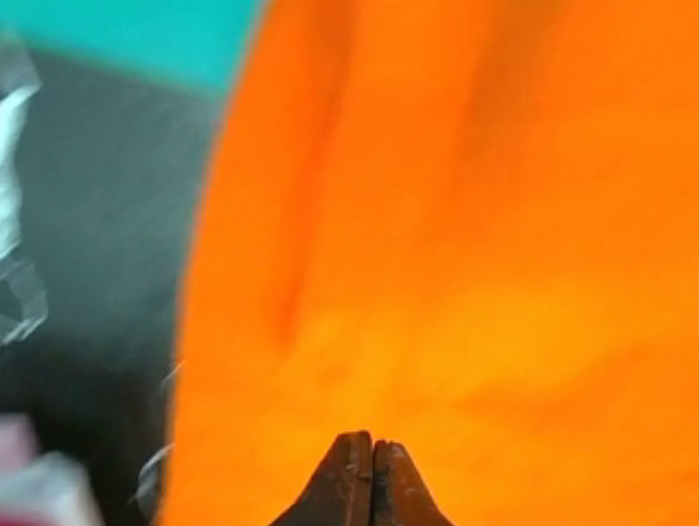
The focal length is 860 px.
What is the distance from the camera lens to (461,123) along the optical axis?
174mm

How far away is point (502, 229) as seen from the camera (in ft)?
0.607

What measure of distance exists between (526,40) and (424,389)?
0.285 feet

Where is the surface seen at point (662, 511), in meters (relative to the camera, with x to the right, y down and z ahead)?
(0.084, 0.066, 0.219)

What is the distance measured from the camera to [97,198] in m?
0.200

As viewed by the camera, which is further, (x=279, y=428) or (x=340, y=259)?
(x=279, y=428)

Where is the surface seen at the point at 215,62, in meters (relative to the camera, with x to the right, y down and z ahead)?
(-0.026, -0.039, 0.175)

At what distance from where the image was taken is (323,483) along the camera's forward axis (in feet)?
0.378

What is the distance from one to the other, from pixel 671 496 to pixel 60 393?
0.545 feet

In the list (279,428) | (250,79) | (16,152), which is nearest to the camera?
(250,79)

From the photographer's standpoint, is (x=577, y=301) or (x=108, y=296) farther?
(x=108, y=296)

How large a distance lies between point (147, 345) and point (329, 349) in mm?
52

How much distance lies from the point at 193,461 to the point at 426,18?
0.446ft

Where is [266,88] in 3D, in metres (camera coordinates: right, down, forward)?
(-0.016, -0.034, 0.173)

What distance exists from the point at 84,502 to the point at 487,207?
139 mm

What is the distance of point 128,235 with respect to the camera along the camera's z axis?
20.4 cm

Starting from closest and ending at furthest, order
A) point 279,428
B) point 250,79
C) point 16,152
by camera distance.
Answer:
point 250,79 < point 16,152 < point 279,428

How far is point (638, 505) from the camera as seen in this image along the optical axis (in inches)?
8.63

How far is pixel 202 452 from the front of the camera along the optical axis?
0.232m

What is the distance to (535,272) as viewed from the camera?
0.620ft

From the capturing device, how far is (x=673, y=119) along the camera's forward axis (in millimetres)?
168

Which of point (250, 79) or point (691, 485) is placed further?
point (691, 485)

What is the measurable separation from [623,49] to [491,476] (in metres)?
0.114
